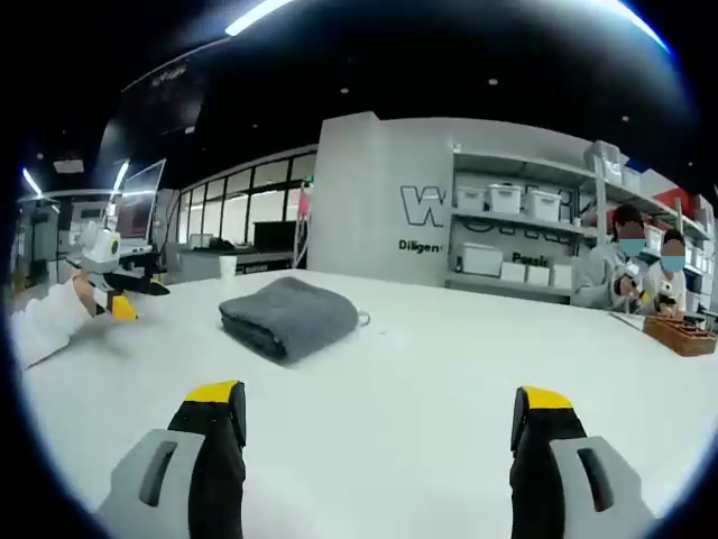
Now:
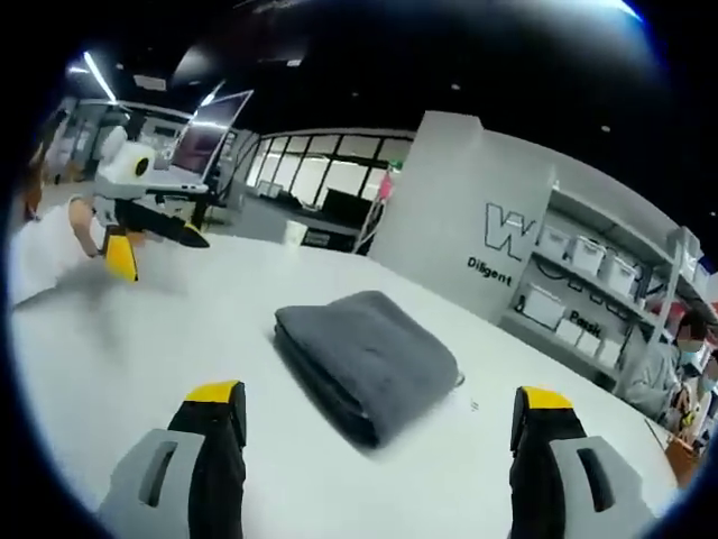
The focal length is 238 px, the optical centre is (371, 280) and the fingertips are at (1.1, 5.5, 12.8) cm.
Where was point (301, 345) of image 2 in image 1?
[236, 317]
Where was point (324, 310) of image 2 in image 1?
[249, 296]
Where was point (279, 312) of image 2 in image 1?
[221, 305]
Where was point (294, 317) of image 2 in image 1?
[230, 304]
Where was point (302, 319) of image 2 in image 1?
[235, 304]
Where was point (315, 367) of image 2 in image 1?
[245, 325]
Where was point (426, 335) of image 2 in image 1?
[324, 292]
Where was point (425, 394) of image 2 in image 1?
[331, 327]
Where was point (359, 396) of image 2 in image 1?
[272, 330]
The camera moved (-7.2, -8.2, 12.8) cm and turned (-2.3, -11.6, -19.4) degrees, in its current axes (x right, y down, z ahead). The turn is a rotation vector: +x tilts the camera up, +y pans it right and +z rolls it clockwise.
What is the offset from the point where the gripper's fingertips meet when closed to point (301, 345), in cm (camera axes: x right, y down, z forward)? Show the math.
Same point in image 1: (236, 317)
Lens distortion: too large to triangulate
Depth ≈ 22.4 cm
Right of the camera ≈ -7.0 cm
Down from the camera ≈ 6.5 cm
Offset = (right, down, depth) - fingertips = (-7.0, 6.5, 22.4) - (1.1, 5.5, 12.8) = (-8.1, 1.0, 9.6) cm
Would the fingertips close on that exact spot? no
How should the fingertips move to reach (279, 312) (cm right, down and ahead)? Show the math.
Same point in image 1: (221, 305)
Lens distortion: too large to triangulate
Depth ≈ 25.8 cm
Right of the camera ≈ -10.6 cm
Down from the camera ≈ 3.8 cm
Offset = (right, down, depth) - fingertips = (-10.6, 3.8, 25.8) - (1.1, 5.5, 12.8) = (-11.7, -1.7, 13.0) cm
Would the fingertips close on that exact spot? no
